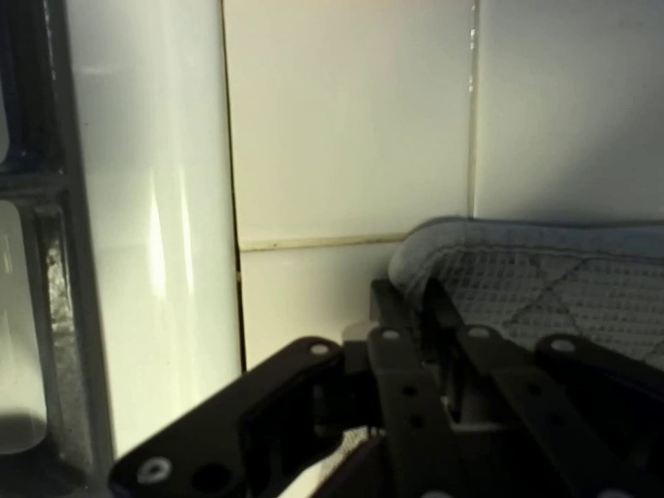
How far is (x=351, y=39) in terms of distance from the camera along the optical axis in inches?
6.27

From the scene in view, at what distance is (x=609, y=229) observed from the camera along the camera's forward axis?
183mm

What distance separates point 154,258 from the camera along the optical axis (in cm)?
16.4

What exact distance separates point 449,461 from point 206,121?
0.399 ft

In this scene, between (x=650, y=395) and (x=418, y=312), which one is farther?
(x=418, y=312)

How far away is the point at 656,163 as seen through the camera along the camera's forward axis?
184mm

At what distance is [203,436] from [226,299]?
8.1cm

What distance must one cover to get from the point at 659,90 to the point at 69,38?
0.640 ft

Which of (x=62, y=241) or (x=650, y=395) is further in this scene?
(x=62, y=241)

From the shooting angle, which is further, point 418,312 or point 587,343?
point 418,312

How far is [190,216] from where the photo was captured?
0.16m

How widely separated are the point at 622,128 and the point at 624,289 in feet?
0.18

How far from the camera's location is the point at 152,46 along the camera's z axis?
15.1 cm

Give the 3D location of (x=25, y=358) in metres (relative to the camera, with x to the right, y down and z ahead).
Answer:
(-0.117, 0.042, 0.189)

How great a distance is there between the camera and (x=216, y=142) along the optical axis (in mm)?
159

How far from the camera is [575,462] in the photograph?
7.7cm

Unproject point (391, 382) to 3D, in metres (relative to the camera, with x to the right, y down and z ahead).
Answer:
(0.012, 0.026, 0.101)

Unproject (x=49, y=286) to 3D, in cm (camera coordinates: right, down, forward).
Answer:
(-8.9, 1.2, 15.7)

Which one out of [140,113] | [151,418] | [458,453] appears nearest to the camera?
[458,453]

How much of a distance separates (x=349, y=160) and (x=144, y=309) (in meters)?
0.08

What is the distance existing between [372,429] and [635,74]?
0.15 m

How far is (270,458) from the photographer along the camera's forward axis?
0.333 ft

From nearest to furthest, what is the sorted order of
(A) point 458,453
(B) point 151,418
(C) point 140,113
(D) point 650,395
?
(A) point 458,453 < (D) point 650,395 < (C) point 140,113 < (B) point 151,418
